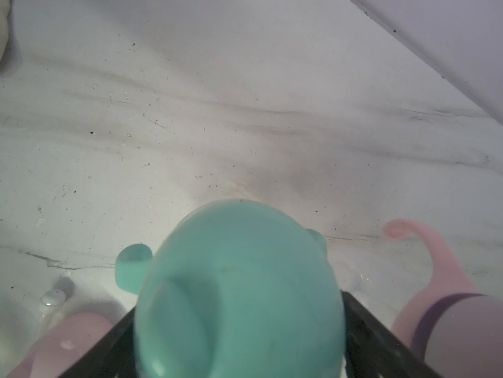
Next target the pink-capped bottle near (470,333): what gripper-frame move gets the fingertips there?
Right: 9.4 cm / down: 0.4 cm / back: 0.8 cm.
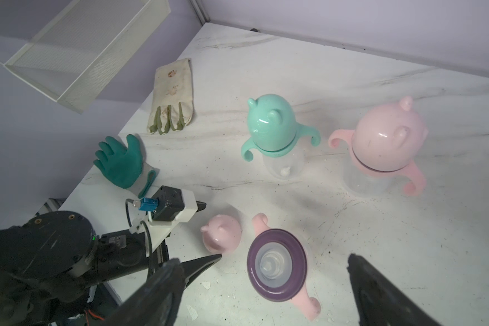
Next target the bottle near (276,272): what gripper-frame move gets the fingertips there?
Right: 1.1 cm / down: 9.1 cm / forward: 5.9 cm.
